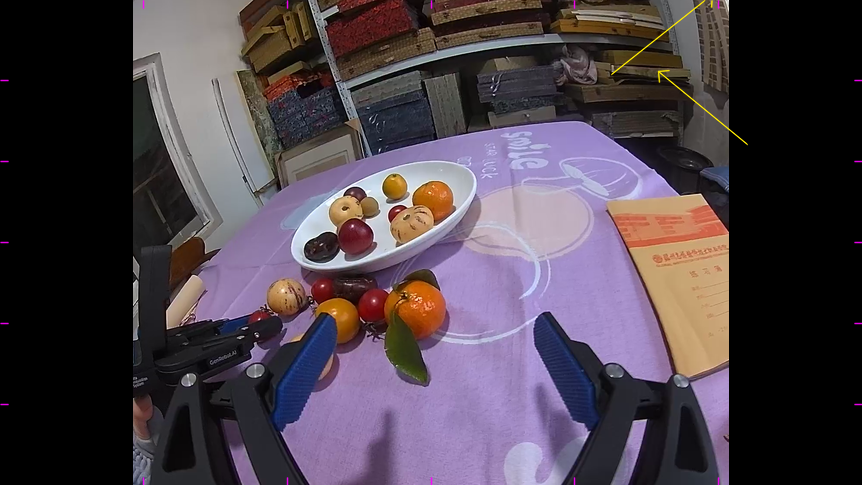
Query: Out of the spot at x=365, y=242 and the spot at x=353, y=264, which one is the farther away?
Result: The spot at x=365, y=242.
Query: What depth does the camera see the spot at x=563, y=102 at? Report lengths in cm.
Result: 110.7 centimeters.
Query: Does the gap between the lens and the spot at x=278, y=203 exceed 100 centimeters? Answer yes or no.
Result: No.
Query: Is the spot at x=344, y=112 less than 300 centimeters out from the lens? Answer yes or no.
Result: Yes.
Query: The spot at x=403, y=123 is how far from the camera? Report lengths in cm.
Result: 133.6 centimeters.
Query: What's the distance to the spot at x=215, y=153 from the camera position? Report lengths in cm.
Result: 108.8 centimeters.
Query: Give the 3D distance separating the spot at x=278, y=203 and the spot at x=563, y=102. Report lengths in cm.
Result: 135.0 centimeters.
